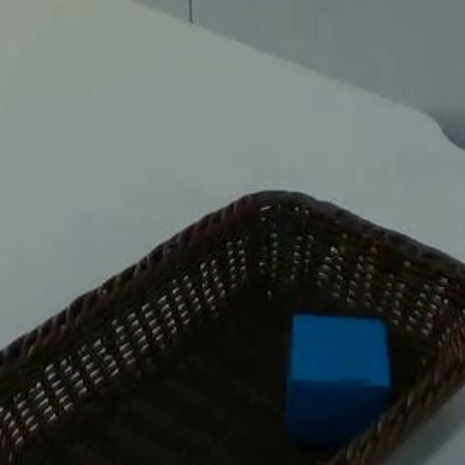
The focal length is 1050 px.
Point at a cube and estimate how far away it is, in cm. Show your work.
Position in the image: (337, 374)
Edge pixels: (287, 378), (392, 383)
Size in pixels = √((392 − 287)² + (383 − 378)²) = 105 px
True size ≈ 5.3 cm
Distance from the camera = focal length × true size / size in pixels = 1050 × 5.3 / 105 = 53.0 cm
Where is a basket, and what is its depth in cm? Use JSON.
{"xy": [139, 325], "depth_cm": 62.3}
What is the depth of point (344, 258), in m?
0.651
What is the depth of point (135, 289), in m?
0.616
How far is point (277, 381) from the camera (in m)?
0.622
